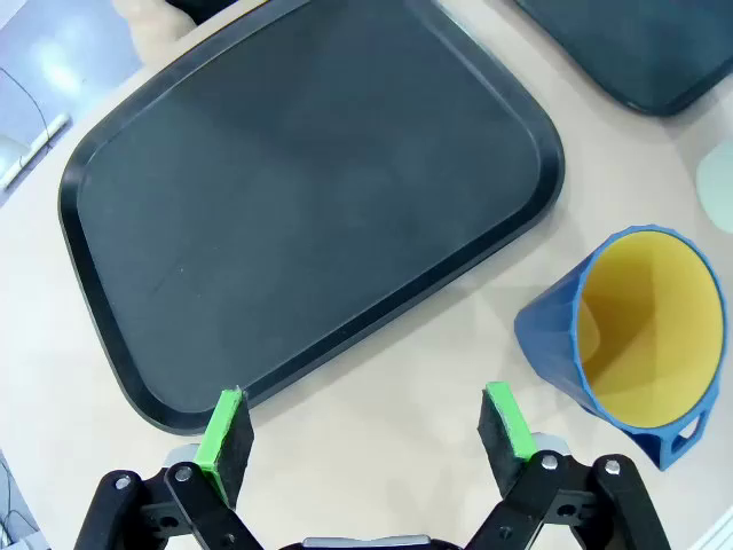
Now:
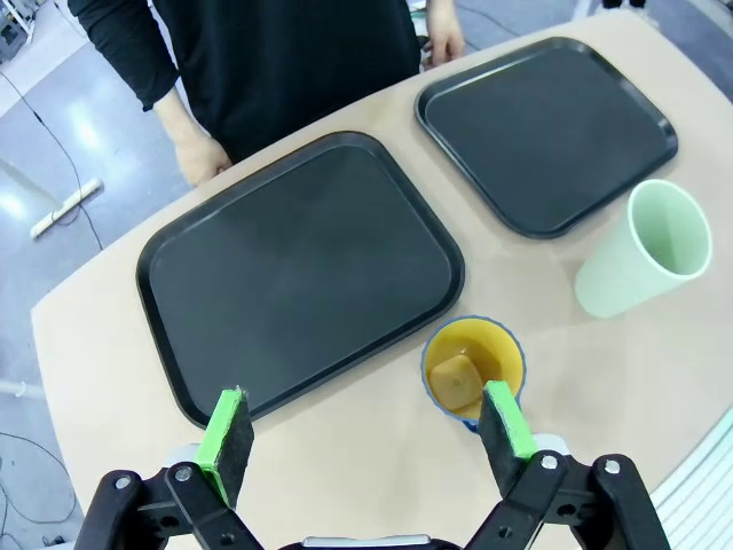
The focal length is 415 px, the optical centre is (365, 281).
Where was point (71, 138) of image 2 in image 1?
[35, 77]
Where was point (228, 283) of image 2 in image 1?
[184, 195]
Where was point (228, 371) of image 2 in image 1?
[193, 336]
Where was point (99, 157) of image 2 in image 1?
[64, 91]
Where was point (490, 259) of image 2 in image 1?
[590, 139]
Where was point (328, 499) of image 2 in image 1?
[368, 522]
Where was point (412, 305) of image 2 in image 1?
[485, 208]
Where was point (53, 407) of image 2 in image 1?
out of view
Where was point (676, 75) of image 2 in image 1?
out of view
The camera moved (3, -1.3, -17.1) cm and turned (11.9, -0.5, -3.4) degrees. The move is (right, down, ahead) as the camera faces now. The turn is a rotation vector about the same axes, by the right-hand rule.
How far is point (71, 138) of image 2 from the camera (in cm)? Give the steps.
Same point in image 1: (35, 77)
Lens distortion: too large to triangulate
Estimated depth ≈ 180.0 cm
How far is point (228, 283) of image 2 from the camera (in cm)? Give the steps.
Same point in image 1: (184, 195)
Lens distortion: too large to triangulate
Estimated depth ≈ 45.4 cm
